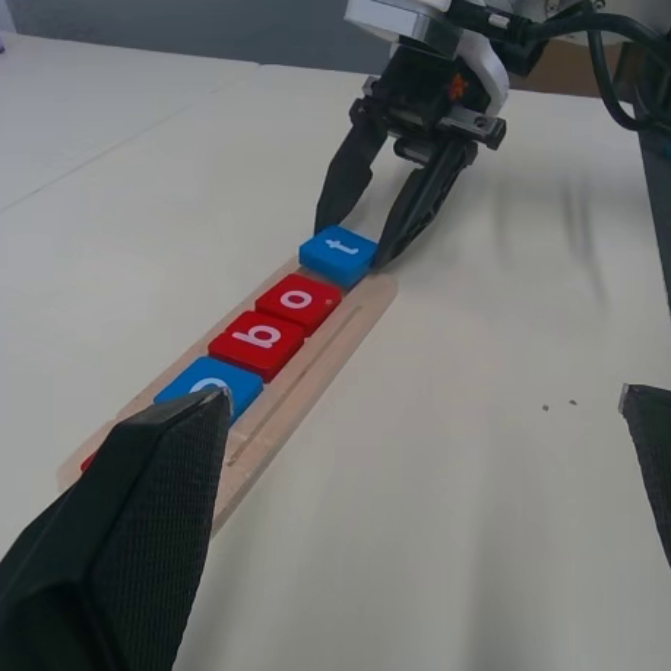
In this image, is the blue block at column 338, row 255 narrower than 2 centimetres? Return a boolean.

False

